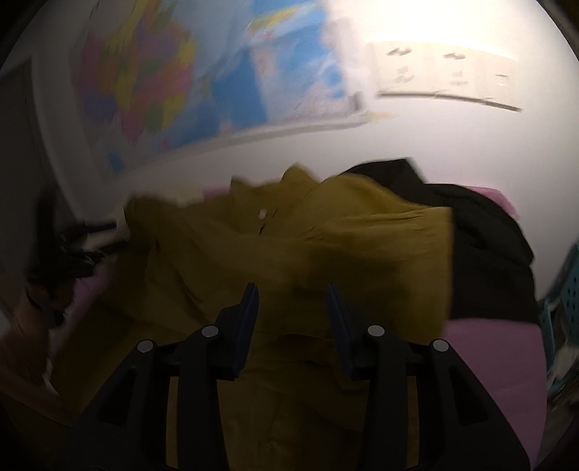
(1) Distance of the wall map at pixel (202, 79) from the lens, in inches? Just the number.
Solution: 11.8
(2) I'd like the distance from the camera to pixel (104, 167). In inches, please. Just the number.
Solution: 22.1
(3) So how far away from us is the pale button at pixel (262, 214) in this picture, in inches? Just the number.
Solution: 13.9
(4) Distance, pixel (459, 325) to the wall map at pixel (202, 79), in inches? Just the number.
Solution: 19.7
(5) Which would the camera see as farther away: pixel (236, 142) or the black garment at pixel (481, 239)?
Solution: pixel (236, 142)
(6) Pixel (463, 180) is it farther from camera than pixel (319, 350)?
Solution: Yep
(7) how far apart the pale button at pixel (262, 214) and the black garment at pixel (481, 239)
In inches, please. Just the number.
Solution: 12.3
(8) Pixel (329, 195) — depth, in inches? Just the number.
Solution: 10.8
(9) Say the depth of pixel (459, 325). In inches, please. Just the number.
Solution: 6.1
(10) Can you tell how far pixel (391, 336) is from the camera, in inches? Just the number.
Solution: 2.9
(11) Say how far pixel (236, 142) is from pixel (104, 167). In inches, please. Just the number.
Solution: 23.9
